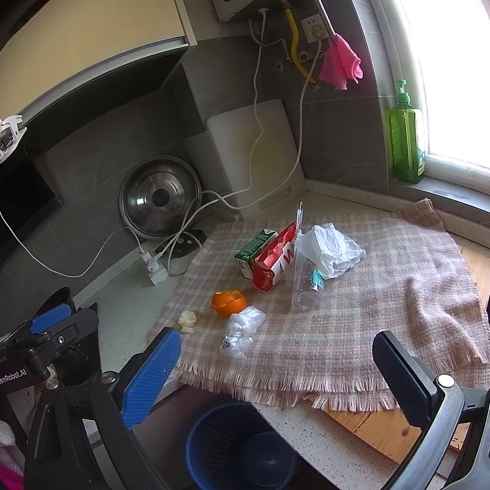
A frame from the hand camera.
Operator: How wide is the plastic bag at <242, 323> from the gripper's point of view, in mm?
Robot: 46 mm
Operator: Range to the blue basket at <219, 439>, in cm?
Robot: 44.8 cm
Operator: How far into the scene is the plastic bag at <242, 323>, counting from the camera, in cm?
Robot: 36.5 cm
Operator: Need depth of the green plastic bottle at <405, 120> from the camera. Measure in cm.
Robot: 44.7 cm
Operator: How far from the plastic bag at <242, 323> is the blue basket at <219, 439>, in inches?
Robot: 14.7 in
